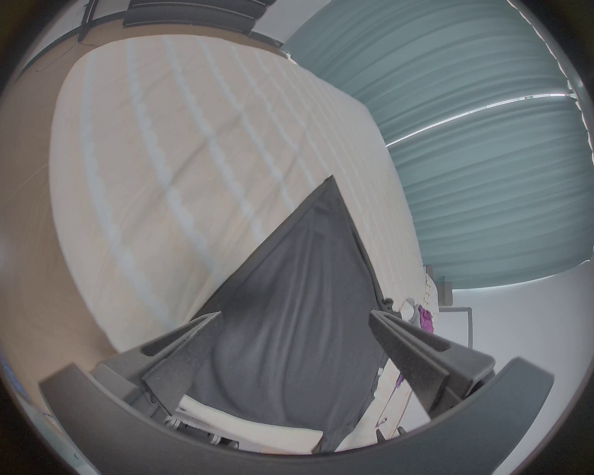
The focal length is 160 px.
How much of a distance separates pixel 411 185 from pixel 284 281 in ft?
4.989

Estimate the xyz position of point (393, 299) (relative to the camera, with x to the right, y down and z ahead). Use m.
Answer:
(0.370, 0.238, 0.525)

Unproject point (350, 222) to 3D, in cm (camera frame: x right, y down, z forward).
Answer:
(12.8, -3.5, 36.5)

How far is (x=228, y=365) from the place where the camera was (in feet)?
0.492

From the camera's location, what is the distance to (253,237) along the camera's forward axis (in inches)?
8.18

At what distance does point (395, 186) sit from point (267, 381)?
1.062 m

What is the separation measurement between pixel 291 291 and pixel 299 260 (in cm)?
4.9

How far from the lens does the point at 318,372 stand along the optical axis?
234mm

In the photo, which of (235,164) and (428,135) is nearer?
(235,164)

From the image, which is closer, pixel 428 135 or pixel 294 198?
pixel 294 198

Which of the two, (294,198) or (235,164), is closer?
(235,164)

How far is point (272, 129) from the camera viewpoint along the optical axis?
0.261m

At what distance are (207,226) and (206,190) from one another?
45 millimetres

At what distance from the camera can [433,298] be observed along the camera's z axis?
1033 millimetres

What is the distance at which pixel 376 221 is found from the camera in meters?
0.499

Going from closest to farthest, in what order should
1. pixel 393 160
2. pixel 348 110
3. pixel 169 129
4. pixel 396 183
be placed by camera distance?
pixel 169 129, pixel 348 110, pixel 396 183, pixel 393 160

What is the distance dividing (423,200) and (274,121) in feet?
4.959

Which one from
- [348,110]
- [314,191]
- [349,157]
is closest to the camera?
[314,191]

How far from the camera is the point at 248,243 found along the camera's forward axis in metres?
0.201

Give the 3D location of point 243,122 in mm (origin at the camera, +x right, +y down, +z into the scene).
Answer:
(-87, -187, 220)

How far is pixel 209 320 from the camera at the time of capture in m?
0.077

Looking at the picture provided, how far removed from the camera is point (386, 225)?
0.568m

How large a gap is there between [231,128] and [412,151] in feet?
4.857
